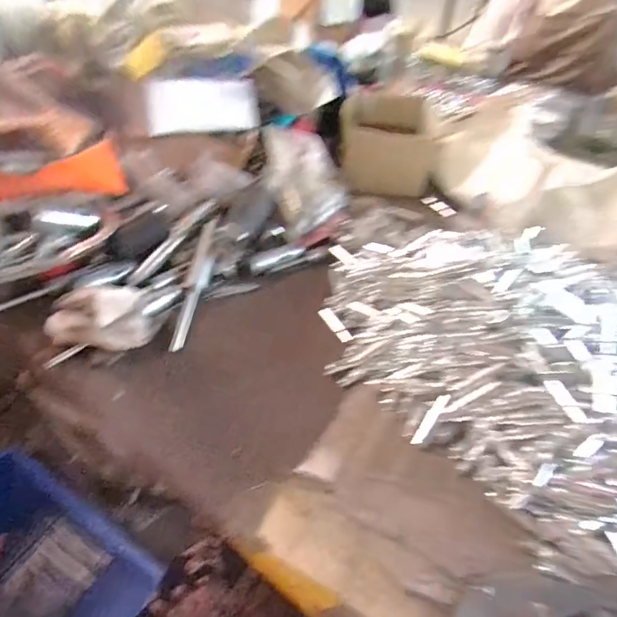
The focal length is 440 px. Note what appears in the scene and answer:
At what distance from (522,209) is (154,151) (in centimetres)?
49.9

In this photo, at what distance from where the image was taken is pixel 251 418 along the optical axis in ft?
1.306

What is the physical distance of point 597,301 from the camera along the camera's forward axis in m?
0.456

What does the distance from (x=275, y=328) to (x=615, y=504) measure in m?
0.331

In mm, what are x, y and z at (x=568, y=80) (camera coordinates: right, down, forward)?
(722, -631, 1211)

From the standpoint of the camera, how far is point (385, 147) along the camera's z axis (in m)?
0.662

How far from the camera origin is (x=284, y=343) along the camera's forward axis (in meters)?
0.467

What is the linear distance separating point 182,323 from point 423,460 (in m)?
0.272

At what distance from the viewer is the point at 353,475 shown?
0.366 meters

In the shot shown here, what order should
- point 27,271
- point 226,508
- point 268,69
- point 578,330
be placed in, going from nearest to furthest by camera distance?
point 226,508
point 578,330
point 27,271
point 268,69

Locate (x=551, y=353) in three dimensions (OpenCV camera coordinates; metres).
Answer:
(0.213, 0.039, 0.382)

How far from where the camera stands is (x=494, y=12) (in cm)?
125.0

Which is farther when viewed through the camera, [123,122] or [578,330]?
[123,122]

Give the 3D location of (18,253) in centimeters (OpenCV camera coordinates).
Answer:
(-29.8, -5.6, 44.8)

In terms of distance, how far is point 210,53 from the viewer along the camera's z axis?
58.7cm

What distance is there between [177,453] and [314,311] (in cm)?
21.4

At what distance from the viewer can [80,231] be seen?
0.474 metres

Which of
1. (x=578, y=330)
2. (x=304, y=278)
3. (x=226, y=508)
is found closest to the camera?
(x=226, y=508)

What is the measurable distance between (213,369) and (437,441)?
8.67 inches

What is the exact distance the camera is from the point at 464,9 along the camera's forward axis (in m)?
2.337

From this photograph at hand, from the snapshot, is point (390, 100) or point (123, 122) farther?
point (390, 100)

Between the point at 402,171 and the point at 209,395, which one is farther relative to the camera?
the point at 402,171

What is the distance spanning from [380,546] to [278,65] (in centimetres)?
59.7
